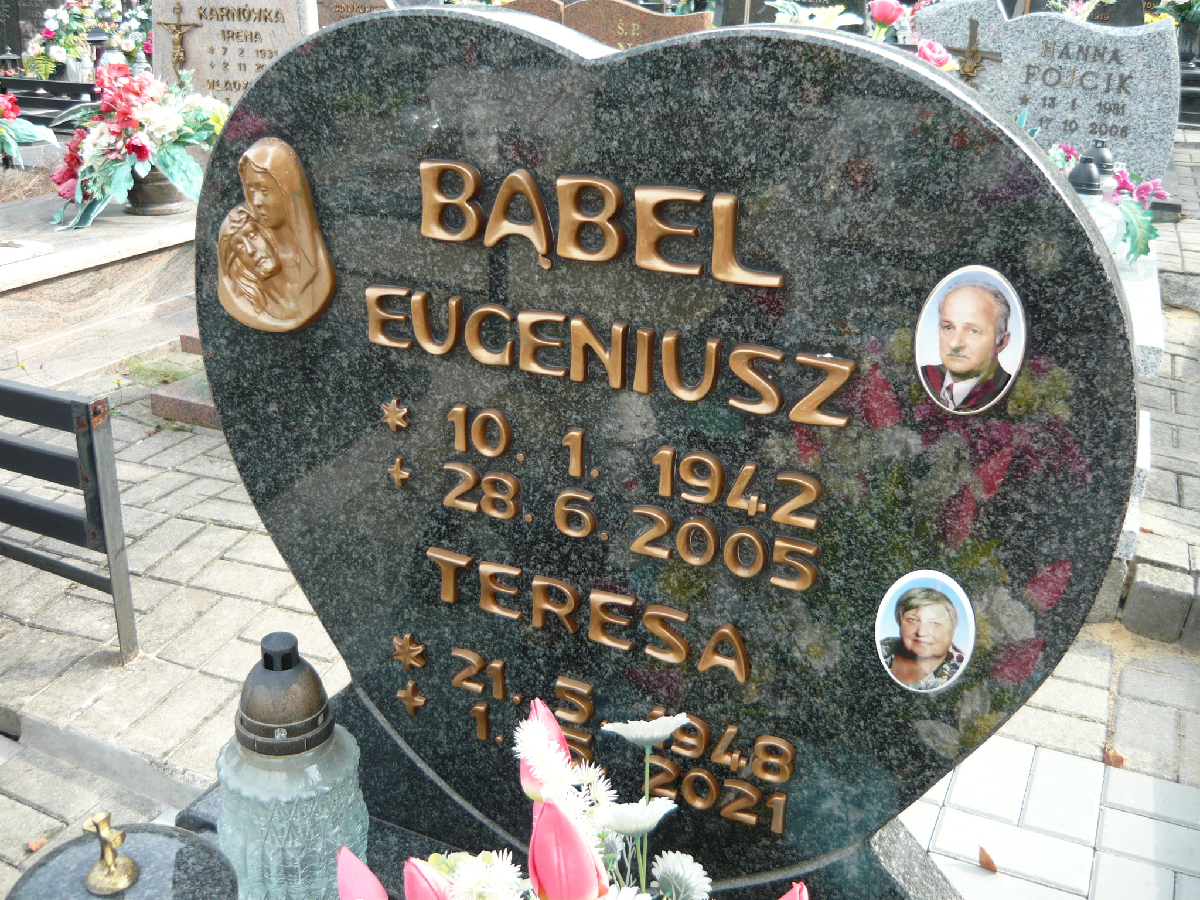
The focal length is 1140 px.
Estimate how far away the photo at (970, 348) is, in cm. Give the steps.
Edges: (970, 265), (970, 414)
Real size ≈ 10.4 cm
Apparent size = 414 - 265 = 149 px
Distance from the camera = focal length · real size / apparent size = 1140 · 10.4 / 149 = 79.6 cm
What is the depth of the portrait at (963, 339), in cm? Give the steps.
Edges: (970, 266), (970, 413)
Real size ≈ 10.3 cm
Apparent size = 413 - 266 = 147 px
Distance from the camera = focal length · real size / apparent size = 1140 · 10.3 / 147 = 79.9 cm
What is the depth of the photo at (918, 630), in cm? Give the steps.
Edges: (925, 569), (925, 692)
Real size ≈ 9.6 cm
Apparent size = 692 - 569 = 123 px
Distance from the camera = focal length · real size / apparent size = 1140 · 9.6 / 123 = 89.0 cm
